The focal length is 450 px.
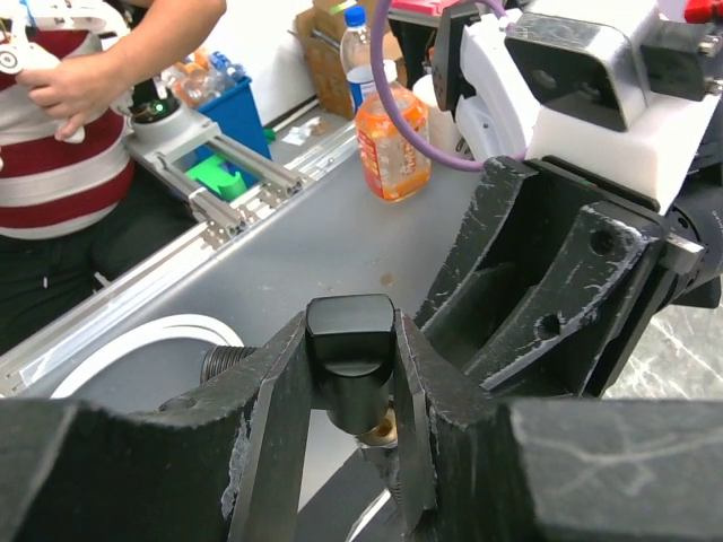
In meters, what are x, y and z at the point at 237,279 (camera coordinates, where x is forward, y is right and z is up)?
(0.651, -0.194, -0.016)

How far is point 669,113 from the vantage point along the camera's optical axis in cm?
14.1

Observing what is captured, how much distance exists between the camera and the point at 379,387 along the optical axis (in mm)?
134

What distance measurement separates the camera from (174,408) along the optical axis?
7.2 cm

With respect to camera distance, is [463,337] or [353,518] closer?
[463,337]

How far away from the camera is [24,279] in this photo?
84.9 centimetres

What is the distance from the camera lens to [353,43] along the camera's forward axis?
2.171ft

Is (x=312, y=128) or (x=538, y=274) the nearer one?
(x=538, y=274)

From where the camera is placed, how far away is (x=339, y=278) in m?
0.620

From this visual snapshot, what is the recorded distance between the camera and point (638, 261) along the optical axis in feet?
0.458

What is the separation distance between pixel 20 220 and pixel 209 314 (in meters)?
0.473

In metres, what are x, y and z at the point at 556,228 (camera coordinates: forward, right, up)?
(0.171, 0.072, 0.016)

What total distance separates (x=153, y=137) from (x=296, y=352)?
2.857ft

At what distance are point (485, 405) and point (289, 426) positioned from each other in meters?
0.047

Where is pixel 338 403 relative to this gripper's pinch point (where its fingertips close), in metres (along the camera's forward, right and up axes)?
(-0.011, -0.005, -0.024)

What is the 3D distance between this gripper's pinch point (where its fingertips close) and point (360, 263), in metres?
0.483

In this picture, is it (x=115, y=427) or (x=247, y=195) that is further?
(x=247, y=195)

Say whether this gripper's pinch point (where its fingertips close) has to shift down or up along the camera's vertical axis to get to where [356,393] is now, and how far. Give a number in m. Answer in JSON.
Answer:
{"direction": "down", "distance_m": 0.019}

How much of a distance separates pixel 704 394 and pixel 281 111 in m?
2.401

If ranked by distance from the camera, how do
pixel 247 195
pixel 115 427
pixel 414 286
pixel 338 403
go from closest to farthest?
pixel 115 427
pixel 338 403
pixel 414 286
pixel 247 195

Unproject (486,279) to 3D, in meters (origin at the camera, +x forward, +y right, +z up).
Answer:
(0.181, 0.047, -0.004)

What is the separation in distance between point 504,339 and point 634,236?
0.175 ft

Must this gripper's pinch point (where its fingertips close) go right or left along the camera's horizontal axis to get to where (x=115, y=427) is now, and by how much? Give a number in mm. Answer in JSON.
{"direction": "left", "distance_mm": 18}

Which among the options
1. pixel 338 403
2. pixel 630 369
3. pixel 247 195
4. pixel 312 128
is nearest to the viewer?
pixel 338 403

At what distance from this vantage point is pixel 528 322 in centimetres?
15.5

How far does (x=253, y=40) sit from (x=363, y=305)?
7.815ft

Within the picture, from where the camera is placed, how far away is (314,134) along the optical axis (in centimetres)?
235.7
